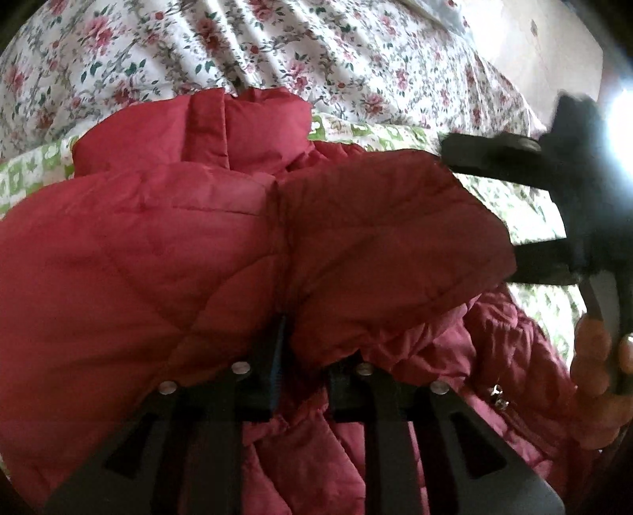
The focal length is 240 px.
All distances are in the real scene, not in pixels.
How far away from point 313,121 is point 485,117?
1.688 ft

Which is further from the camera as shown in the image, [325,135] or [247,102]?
[325,135]

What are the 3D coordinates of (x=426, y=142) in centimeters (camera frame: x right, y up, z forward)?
(23.2, 22.4, 38.8)

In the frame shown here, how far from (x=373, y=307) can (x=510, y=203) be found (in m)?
0.515

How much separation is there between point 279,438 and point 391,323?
0.268 ft

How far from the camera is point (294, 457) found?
94mm

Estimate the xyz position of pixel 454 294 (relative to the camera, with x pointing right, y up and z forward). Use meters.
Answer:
(0.057, -0.014, 0.080)

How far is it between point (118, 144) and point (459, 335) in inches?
12.71

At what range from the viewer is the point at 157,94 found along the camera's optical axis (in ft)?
0.659

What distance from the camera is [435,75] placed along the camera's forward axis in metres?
0.343

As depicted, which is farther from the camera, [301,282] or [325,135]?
[325,135]

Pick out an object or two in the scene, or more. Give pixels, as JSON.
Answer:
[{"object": "rose-print quilt", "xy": [237, 51]}, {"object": "large red padded jacket", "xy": [221, 238]}]

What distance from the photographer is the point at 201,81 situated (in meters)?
0.213

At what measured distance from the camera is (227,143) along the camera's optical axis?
199mm

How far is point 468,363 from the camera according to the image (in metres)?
0.133

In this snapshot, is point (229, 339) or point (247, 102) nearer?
point (229, 339)

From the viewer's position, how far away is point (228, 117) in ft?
0.653

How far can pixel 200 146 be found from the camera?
0.193m
